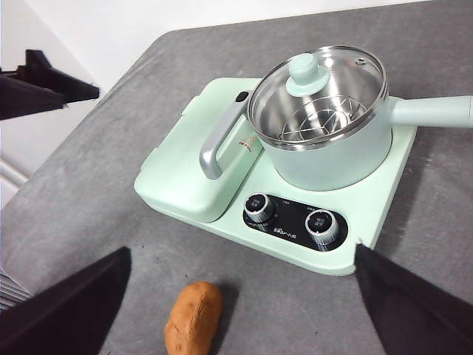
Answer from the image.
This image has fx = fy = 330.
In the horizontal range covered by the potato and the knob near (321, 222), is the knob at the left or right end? right
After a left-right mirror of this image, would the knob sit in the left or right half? left
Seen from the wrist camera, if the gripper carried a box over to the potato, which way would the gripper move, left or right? left
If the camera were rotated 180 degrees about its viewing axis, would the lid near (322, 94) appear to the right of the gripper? no
